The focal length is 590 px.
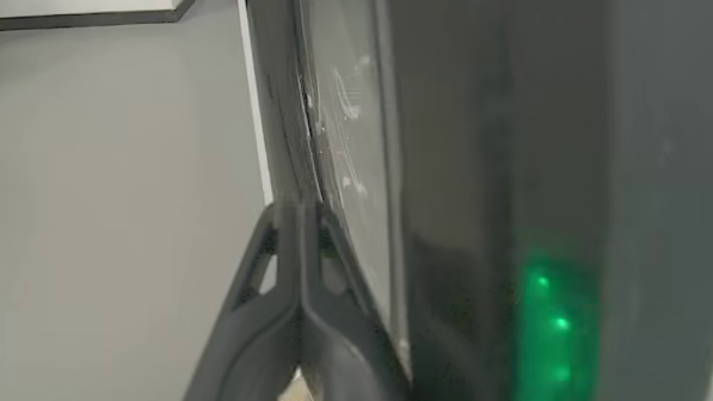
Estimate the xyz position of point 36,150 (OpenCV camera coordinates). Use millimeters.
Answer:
(-591, -86, 1017)

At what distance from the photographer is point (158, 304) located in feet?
2.354

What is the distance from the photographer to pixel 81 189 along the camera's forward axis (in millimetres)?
915

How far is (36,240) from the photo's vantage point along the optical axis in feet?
2.660

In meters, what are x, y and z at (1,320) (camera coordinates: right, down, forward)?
(-0.432, 0.150, 0.688)

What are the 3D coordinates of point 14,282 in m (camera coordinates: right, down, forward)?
(-0.450, 0.111, 0.741)

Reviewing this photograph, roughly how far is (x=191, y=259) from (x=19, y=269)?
237 millimetres

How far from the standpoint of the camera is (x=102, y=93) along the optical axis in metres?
1.207

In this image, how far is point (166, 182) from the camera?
0.934 metres

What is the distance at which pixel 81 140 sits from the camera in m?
1.042

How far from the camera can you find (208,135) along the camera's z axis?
1.052m

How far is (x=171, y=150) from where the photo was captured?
1009 millimetres

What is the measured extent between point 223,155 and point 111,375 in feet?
1.478

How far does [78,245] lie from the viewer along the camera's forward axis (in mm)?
803
